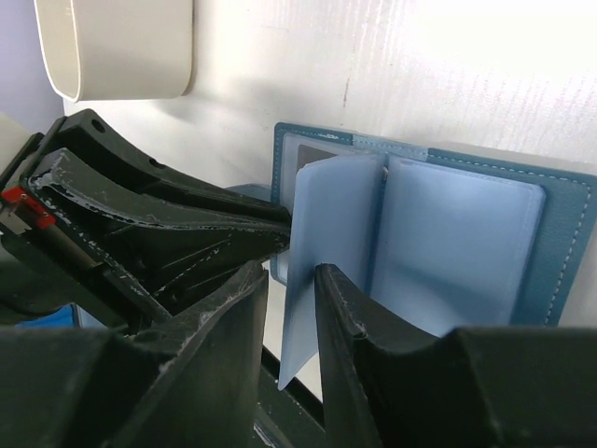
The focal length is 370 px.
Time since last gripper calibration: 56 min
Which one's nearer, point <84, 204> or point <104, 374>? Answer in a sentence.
When point <84, 204> and point <104, 374> are compared by distance to the camera, the closer is point <104, 374>.
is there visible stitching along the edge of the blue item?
Yes, a line of stitching runs along its edge.
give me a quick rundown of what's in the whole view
An open blue item with stitched edges, like a wallet or case, lies on a pale surface with a light blue flap standing up. Black mechanical fingers reach in from the left, and dark blurry gripper fingers come up from the bottom. Part of a rounded white object shows at the top left.
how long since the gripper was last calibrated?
56 min
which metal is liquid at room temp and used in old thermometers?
Mercury
